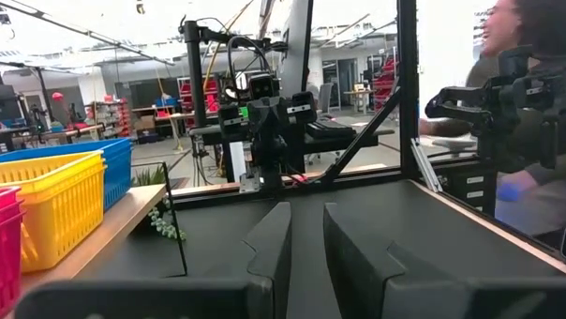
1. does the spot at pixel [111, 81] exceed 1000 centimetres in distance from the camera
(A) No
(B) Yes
A
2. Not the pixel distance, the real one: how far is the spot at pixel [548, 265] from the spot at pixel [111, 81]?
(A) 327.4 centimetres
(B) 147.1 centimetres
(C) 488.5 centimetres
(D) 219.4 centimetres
C
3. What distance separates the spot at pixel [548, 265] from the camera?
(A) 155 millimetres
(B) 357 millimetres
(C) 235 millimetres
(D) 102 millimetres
B
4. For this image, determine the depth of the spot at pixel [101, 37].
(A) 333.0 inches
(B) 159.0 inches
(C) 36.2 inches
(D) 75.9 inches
B
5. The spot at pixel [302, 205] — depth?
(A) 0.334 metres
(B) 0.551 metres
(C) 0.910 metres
B
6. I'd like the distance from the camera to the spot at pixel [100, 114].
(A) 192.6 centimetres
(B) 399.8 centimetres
B
